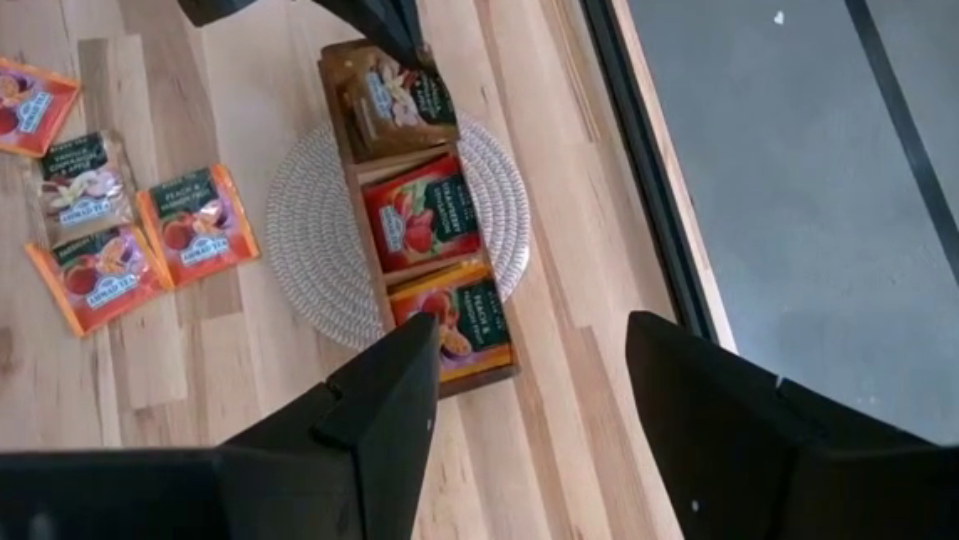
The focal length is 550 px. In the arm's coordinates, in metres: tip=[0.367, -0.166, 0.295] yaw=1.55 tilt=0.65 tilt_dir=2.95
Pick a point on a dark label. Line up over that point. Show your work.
Dark label: at (72, 156)
Spot straight below the gripper: (457, 372)
Gap right in the picture ≈ -0.277 m
Gap up in the picture ≈ 0.147 m
Picture right, in the arm's axes = (cos(yaw), sin(yaw)) = (cos(1.55), sin(1.55)) = (0.021, 1.000)
Picture up, in the arm's axes = (-sin(yaw), cos(yaw)) = (-1.000, 0.021)
Move = gap right × picture right + gap up × picture up = -0.277 × (0.021, 1.000) + 0.147 × (-1.000, 0.021) = (-0.153, -0.274) m
New position = tip + move = (0.367, -0.166) + (-0.153, -0.274) = (0.214, -0.440) m
Distance to move = √((-0.153)² + (-0.274)²) = 0.314 m
Lined up before the move (within 0.02 m)? 0.314 ≥ 0.02, so no
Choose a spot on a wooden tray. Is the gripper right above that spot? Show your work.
Wooden tray: at (364, 171)
Spot straight below the gripper: (457, 372)
Gap right in the picture ≈ -0.067 m
Gap up in the picture ≈ 0.133 m
Picture right, in the arm's axes = (cos(yaw), sin(yaw)) = (cos(1.55), sin(1.55)) = (0.021, 1.000)
Picture up, in the arm's axes = (-sin(yaw), cos(yaw)) = (-1.000, 0.021)
Move = gap right × picture right + gap up × picture up = -0.067 × (0.021, 1.000) + 0.133 × (-1.000, 0.021) = (-0.134, -0.064) m
New position = tip + move = (0.367, -0.166) + (-0.134, -0.064) = (0.233, -0.230) m
Distance to move = √((-0.134)² + (-0.064)²) = 0.148 m
Lined up (within 0.02 m)? 0.148 ≥ 0.02, so no
